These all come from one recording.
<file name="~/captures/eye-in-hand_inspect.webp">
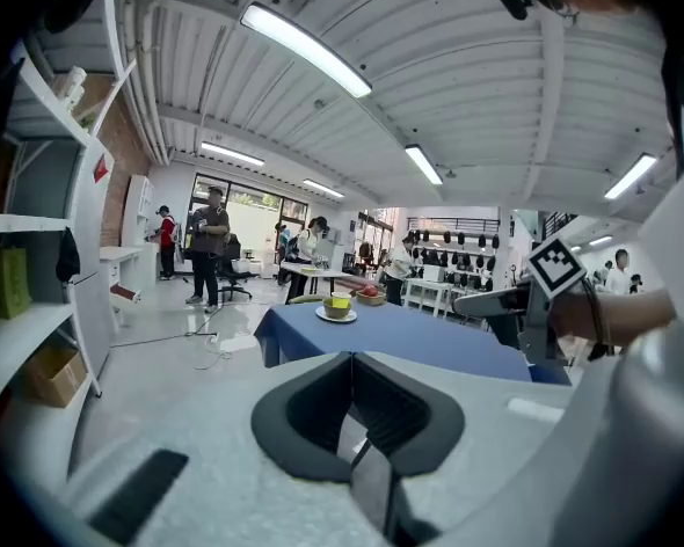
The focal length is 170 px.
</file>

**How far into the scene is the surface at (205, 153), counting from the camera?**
292 centimeters.

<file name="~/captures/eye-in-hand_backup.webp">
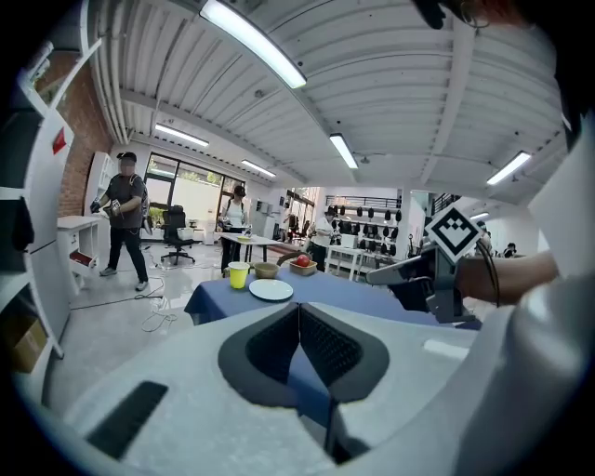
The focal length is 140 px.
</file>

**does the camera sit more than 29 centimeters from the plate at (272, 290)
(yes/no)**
Yes.

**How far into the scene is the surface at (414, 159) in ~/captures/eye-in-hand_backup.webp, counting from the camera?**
232 centimeters.

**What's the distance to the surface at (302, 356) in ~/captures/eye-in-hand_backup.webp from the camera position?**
22 centimeters.

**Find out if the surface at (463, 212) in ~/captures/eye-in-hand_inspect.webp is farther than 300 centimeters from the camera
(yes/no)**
Yes.

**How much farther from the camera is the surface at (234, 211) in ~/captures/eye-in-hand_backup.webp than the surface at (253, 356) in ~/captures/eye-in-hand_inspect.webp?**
63 centimeters.

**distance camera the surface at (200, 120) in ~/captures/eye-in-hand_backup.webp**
194 centimeters.

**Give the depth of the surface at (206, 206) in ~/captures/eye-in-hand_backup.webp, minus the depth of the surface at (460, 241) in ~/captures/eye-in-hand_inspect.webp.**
118 centimeters.

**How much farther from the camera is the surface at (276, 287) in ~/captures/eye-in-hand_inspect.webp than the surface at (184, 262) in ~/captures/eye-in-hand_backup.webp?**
167 centimeters.

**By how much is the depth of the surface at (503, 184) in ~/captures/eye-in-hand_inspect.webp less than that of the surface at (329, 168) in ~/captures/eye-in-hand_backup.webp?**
143 centimeters.

